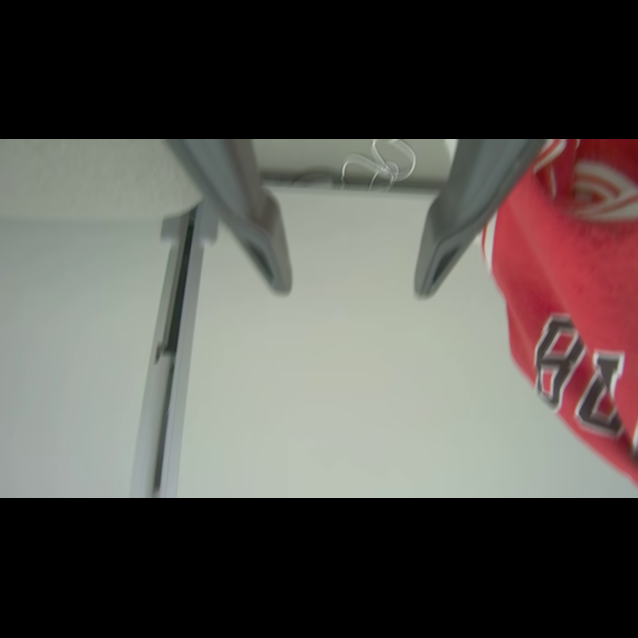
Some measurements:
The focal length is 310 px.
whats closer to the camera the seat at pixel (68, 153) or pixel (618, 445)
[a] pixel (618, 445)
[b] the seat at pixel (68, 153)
a
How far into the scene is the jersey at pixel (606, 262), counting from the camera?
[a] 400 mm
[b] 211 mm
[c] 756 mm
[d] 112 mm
d
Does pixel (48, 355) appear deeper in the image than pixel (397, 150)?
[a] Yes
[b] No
b
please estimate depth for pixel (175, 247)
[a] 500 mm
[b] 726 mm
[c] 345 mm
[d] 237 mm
b
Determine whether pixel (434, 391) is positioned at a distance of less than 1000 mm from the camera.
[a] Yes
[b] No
a
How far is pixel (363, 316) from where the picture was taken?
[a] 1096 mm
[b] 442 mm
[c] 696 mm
c
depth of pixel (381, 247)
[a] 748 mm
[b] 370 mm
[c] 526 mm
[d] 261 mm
a
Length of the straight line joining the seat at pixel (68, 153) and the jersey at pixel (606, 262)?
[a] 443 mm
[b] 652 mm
a
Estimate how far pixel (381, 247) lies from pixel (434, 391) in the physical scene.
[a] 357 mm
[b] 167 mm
a
